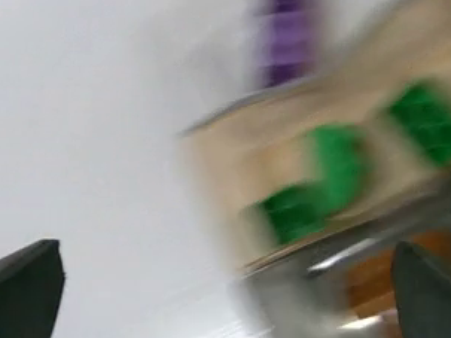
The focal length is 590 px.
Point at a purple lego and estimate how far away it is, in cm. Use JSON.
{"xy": [289, 6], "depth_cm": 34.4}
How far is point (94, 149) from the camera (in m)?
0.427
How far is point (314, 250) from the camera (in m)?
0.309
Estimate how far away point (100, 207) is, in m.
0.419
